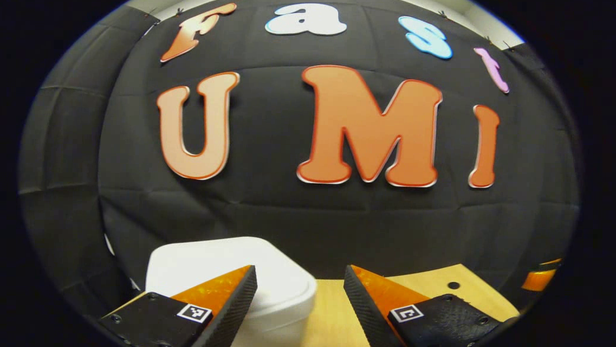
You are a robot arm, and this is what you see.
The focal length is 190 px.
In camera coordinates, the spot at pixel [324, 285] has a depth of 558 millimetres.
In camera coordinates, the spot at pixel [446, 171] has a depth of 441 millimetres.
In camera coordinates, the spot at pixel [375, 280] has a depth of 108 millimetres.
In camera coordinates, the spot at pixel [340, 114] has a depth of 416 millimetres.
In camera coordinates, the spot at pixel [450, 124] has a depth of 407 millimetres.
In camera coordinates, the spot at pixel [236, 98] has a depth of 420 millimetres.
